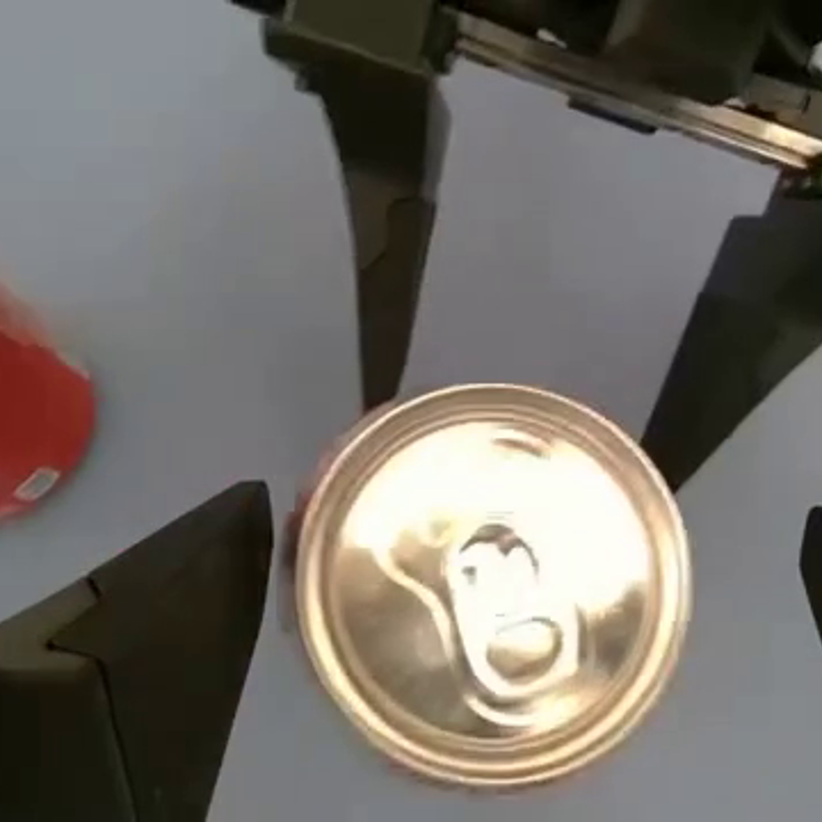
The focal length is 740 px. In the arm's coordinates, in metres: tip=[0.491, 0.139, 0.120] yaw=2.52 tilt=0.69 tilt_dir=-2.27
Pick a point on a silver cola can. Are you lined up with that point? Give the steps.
Silver cola can: at (489, 681)
Going straight down, the gripper lands at: (501, 607)
Offset right in the picture ≈ -0.011 m
Offset up in the picture ≈ -0.019 m
Picture right, in the arm's axes = (cos(yaw), sin(yaw)) = (cos(2.52), sin(2.52)) = (-0.813, 0.582)
Picture up, in the arm's axes = (-sin(yaw), cos(yaw)) = (-0.582, -0.813)
Move = offset right · picture right + offset up · picture up = -0.011 · (-0.813, 0.582) + (-0.019) · (-0.582, -0.813) = (0.020, 0.009) m
Target = tip + move = (0.491, 0.139) + (0.020, 0.009) = (0.511, 0.148) m
Length of the move = √(0.020² + 0.009²) = 0.022 m
Lined up (within 0.02 m)? 0.022 ≥ 0.02, so no
